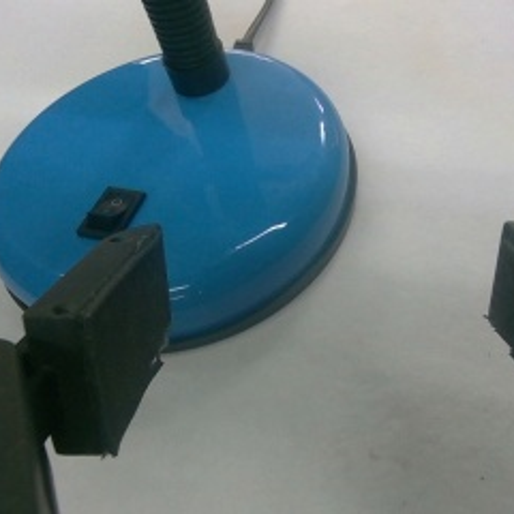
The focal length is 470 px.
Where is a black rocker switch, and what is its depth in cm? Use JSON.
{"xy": [110, 217], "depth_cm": 14.7}
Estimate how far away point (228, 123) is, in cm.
17.2
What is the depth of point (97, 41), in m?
0.260
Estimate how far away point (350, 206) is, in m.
0.166
